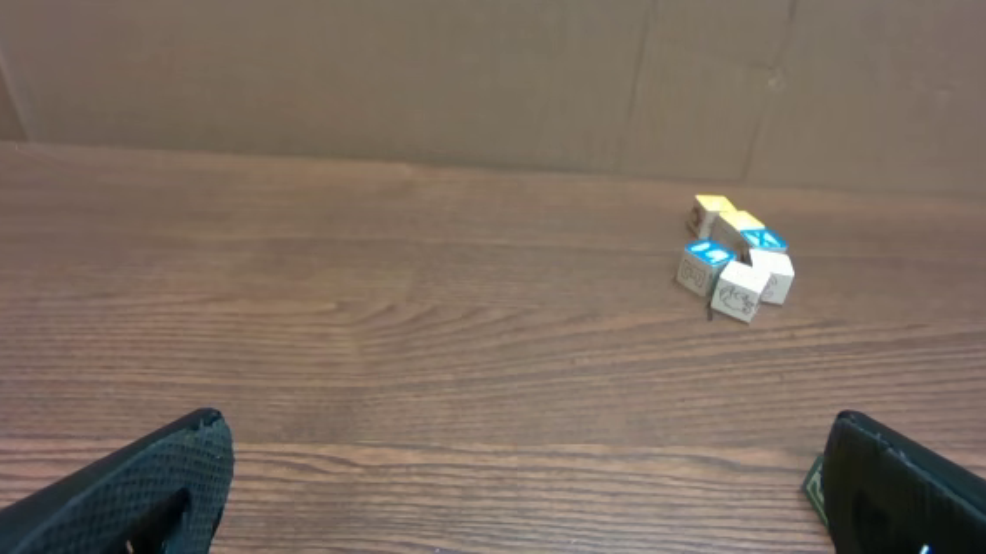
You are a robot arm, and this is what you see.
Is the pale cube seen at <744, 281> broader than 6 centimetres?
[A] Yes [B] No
[B]
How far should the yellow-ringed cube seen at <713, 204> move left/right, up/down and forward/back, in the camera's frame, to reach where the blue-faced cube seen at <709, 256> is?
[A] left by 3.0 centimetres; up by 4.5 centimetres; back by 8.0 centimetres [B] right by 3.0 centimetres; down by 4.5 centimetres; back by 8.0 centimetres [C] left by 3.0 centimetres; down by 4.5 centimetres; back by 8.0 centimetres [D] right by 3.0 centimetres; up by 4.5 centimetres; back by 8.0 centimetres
[C]
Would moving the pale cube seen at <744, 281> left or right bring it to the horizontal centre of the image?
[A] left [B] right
[A]
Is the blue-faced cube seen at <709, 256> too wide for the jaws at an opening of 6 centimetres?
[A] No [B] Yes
[A]
